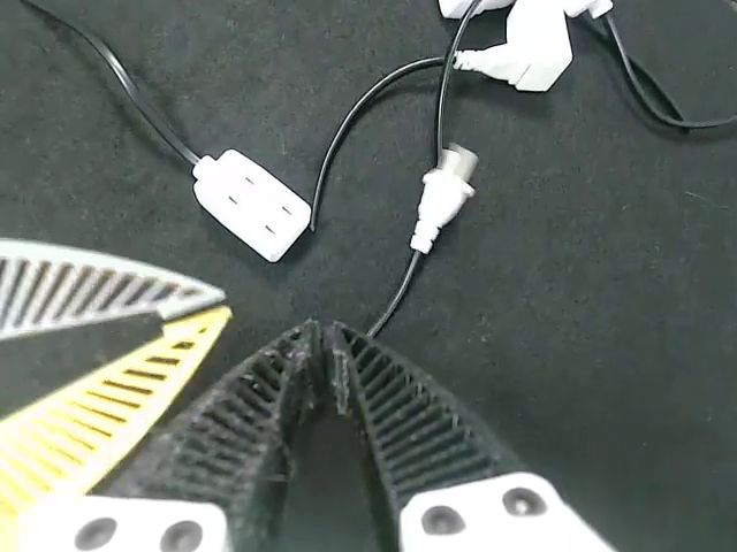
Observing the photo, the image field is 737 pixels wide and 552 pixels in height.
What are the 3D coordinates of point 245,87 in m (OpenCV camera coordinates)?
(-0.060, -0.094, 0.272)

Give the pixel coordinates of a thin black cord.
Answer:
(402, 291)

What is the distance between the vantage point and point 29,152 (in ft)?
0.806

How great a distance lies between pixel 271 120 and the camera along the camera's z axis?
0.887 feet

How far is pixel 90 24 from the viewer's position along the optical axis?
26.4 centimetres

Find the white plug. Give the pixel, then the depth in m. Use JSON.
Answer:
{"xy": [443, 196], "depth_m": 0.262}

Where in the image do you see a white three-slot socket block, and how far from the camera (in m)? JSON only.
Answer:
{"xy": [253, 207], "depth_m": 0.240}

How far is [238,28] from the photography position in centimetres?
27.8

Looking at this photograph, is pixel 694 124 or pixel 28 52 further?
pixel 694 124

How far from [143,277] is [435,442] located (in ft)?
0.229

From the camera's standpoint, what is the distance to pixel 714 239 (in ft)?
0.999

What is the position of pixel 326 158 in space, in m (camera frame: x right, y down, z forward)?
(-0.018, -0.056, 0.267)

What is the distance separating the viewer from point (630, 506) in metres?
0.262

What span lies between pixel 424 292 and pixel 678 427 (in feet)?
0.503

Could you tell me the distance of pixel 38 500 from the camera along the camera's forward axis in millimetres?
99

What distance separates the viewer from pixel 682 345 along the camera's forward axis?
28.7 cm

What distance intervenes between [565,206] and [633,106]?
8.2cm

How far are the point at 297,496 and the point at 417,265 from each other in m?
0.122

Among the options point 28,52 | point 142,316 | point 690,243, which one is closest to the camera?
point 142,316

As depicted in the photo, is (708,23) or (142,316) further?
(708,23)
